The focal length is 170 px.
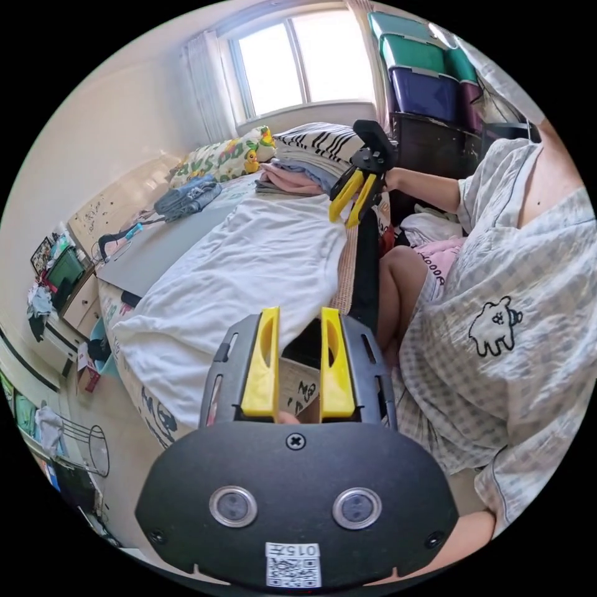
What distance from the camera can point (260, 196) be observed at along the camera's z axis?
0.561m

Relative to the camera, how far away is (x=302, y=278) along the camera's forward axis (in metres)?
0.228

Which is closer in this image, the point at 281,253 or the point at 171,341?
the point at 171,341

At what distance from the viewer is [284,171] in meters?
0.505

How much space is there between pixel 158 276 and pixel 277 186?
0.474m

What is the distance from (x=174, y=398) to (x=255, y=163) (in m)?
1.445

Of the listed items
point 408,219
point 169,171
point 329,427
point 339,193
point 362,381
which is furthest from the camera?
point 169,171

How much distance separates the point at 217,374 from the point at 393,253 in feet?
1.911

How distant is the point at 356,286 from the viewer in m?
0.243

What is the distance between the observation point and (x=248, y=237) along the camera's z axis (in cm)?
33.4

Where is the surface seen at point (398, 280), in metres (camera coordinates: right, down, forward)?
(0.294, -0.069, 0.470)

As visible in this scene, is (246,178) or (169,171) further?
(169,171)

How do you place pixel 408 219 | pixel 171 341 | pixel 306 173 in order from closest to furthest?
pixel 171 341, pixel 306 173, pixel 408 219

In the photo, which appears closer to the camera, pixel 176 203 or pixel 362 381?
pixel 362 381

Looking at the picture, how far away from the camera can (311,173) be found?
46.2cm

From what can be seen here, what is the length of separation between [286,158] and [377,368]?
683 millimetres

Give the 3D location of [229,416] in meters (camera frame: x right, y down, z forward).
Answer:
(-0.027, 0.043, 0.056)

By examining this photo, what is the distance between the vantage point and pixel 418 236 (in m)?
0.744

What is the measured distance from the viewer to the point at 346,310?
0.717 feet

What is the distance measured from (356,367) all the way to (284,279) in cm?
17.5

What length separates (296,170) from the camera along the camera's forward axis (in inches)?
19.24

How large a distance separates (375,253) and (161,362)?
38.3cm

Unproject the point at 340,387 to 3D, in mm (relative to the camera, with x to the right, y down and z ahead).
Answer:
(17, 36, 69)
